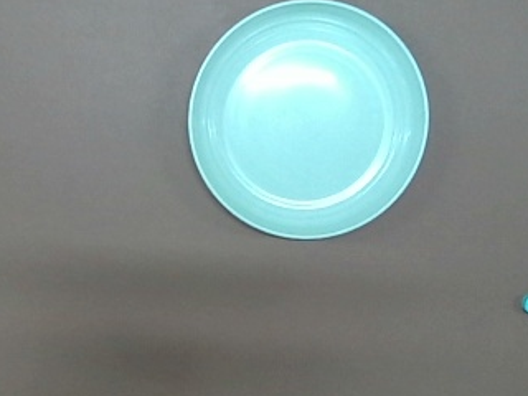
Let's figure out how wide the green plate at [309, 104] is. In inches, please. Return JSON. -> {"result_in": 7.8}
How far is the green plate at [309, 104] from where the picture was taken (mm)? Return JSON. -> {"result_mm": 543}
